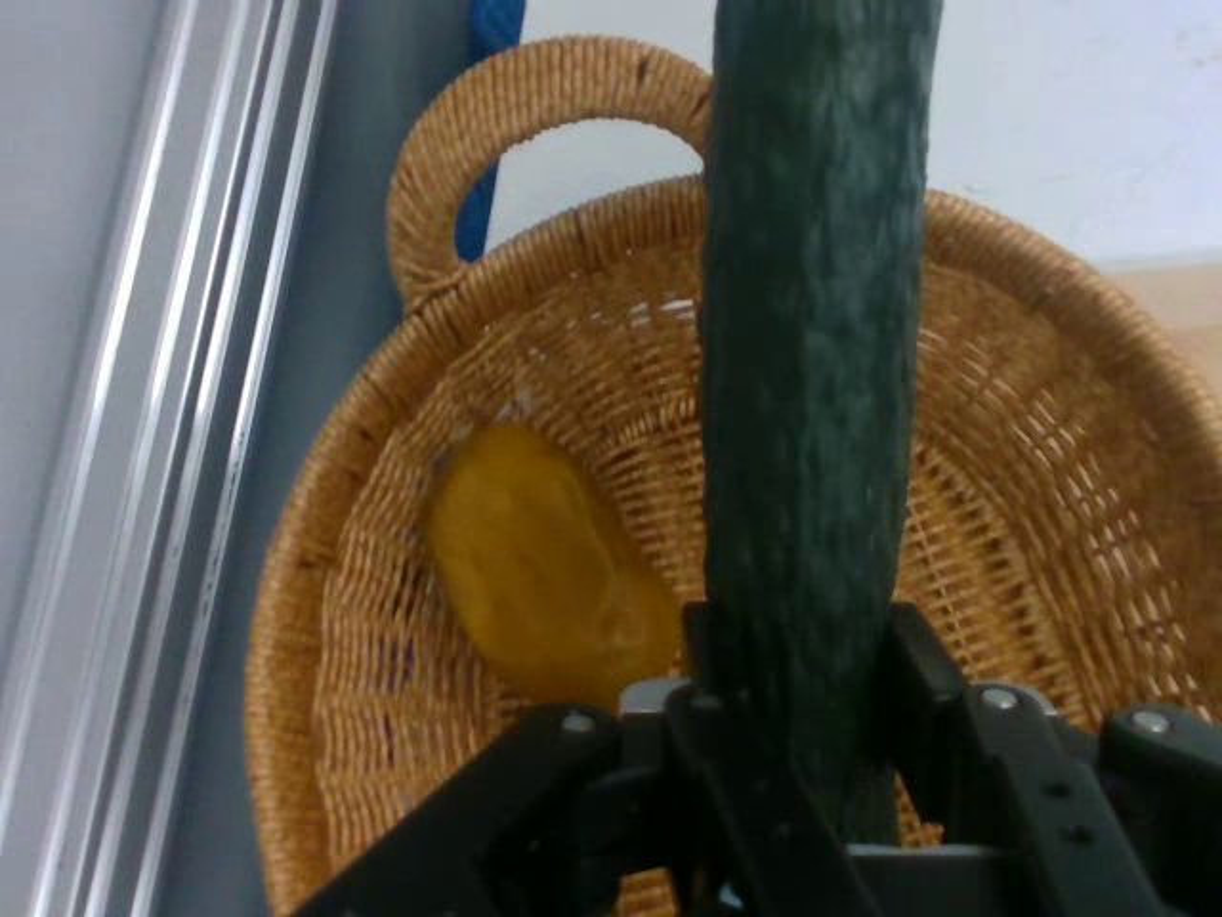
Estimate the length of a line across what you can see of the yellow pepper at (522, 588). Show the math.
Real size ≈ 5.7 cm
Opposite edges: (464, 632), (618, 517)
Apparent size = sqrt((618 - 464)^2 + (632 - 517)^2) = 192 px
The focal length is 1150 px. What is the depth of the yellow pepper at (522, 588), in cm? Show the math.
Distance = focal length * real size / apparent size = 1150 * 5.7 / 192 = 34.1 cm
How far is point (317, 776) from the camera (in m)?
0.329
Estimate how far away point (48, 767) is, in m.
0.367
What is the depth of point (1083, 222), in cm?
38.3
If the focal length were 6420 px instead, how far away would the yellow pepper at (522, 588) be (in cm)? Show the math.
Distance = focal length * real size / apparent size = 6420 * 5.7 / 192 = 190.6 cm
